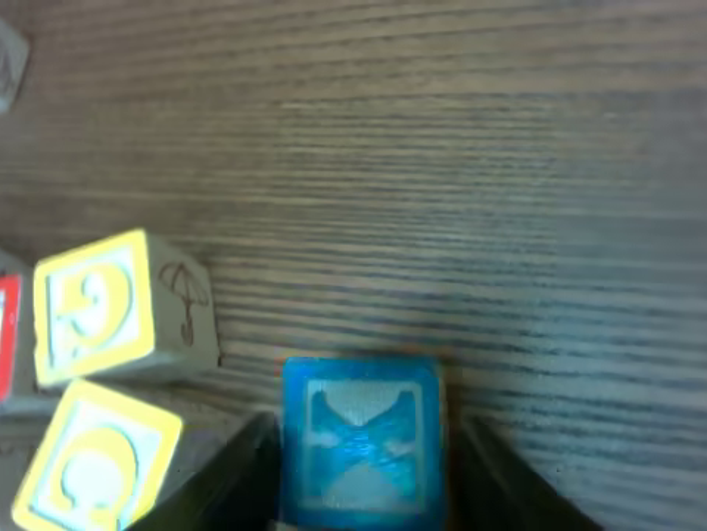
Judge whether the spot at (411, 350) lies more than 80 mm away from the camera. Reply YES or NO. YES.
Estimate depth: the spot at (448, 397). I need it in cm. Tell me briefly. Measured from the camera, the spot at (448, 397) is 11.5 cm away.
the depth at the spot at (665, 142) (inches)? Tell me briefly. In camera coordinates, the spot at (665, 142) has a depth of 4.8 in.
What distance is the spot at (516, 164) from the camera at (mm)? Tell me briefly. Along the camera's viewing axis, the spot at (516, 164) is 129 mm out.
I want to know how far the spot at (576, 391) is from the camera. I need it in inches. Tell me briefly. The distance between the lens and the spot at (576, 391) is 4.3 in.
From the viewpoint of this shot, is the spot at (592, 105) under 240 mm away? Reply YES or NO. YES.
